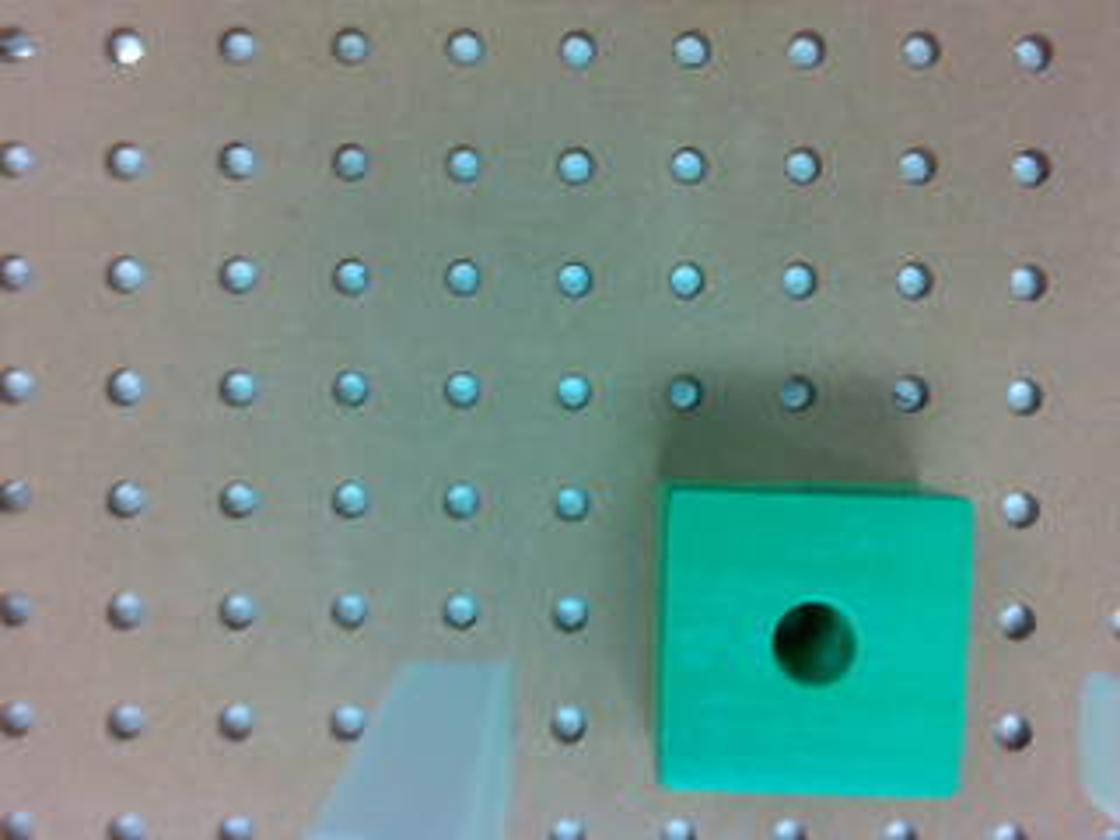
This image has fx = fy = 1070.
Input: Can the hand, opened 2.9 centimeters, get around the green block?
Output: No.
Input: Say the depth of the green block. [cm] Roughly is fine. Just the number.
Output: 23
